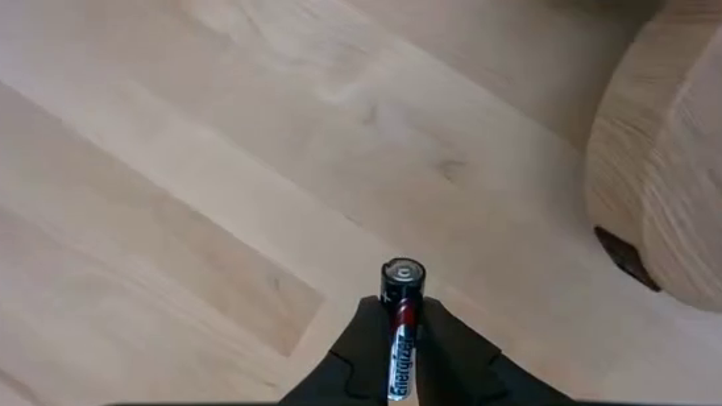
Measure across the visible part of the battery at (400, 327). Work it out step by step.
True size ≈ 3.3 cm
Edges: (396, 400), (404, 259)
Size in pixels = √((404 − 396)² + (400 − 259)²) = 141 px
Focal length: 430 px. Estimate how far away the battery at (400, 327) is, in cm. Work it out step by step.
Depth = focal length × true size / size in pixels = 430 × 3.3 / 141 = 10.1 cm
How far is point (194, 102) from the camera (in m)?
0.239
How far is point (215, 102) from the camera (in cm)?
23.7
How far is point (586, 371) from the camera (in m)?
0.231
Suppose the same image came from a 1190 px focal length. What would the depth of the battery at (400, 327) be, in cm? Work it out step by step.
Depth = focal length × true size / size in pixels = 1190 × 3.3 / 141 = 27.9 cm
